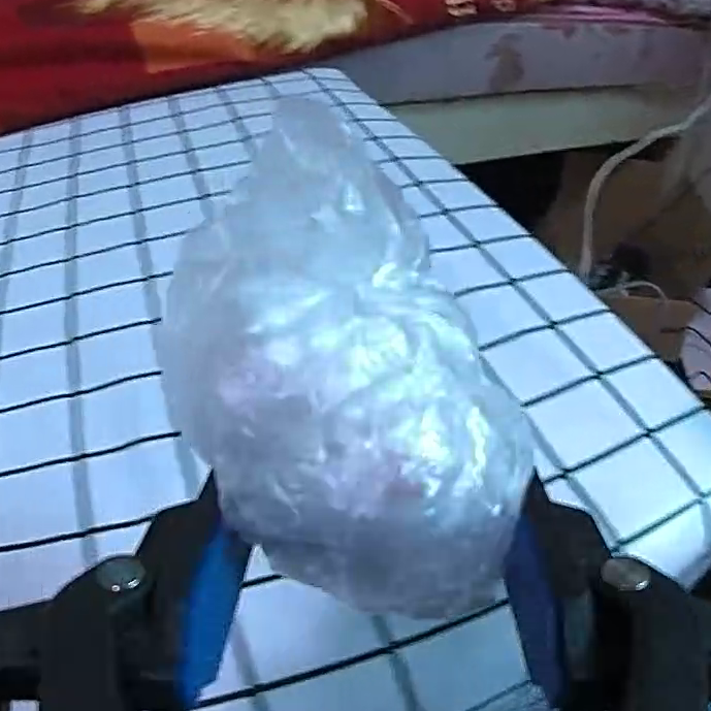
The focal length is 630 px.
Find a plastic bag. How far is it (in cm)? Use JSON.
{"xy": [356, 430], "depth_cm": 8.2}
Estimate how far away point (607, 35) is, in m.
0.78
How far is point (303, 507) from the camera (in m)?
0.08
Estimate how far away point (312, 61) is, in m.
0.62
